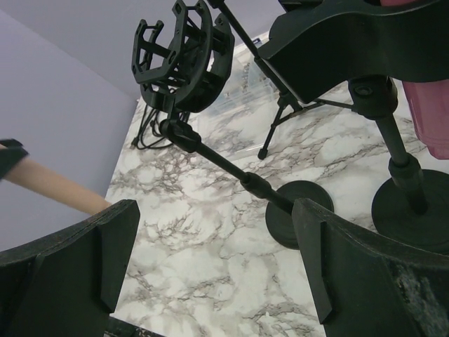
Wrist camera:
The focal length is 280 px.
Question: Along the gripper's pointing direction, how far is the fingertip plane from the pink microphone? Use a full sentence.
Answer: The pink microphone lies ahead of the gripper tips, along the gripper axis, by 3.3 cm.

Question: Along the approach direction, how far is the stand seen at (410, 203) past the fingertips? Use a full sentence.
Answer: Depth-wise, along the approach, the stand seen at (410, 203) lies in front of the fingers by 8.7 cm.

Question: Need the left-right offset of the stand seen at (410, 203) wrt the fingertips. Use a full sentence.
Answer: The off-center distance of the stand seen at (410, 203) from the gripper centerline is 21.6 cm to the right.

